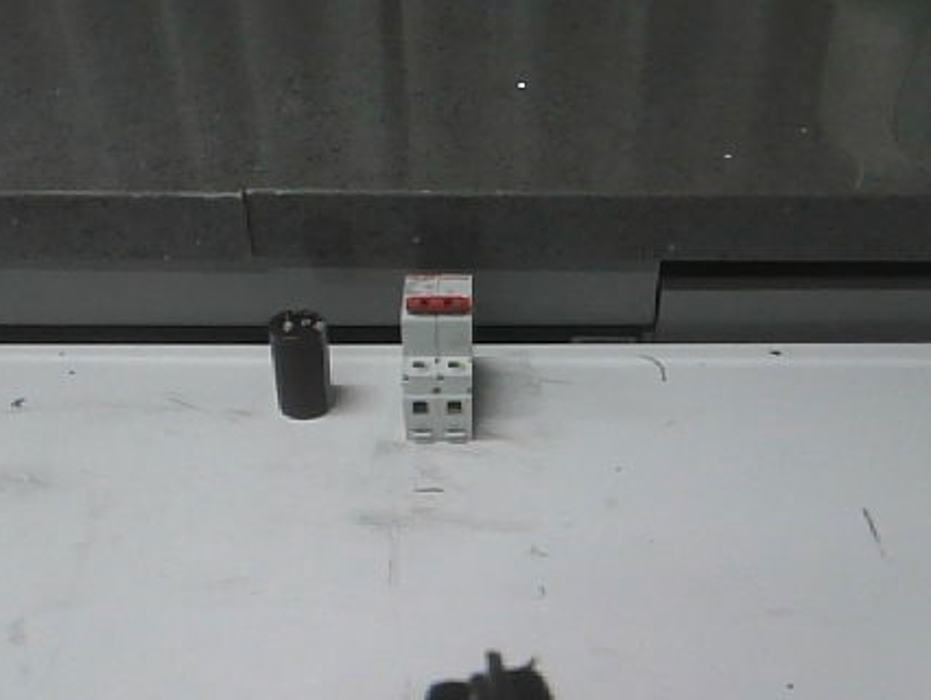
Where would you grab the dark cylinder seen at (x=296, y=331), its left or right side, to pull it out toward the nearest side edge of the image? -> left
Trimming one side off the image so that the dark cylinder seen at (x=296, y=331) stays in, which side goes, the left or right? -> right
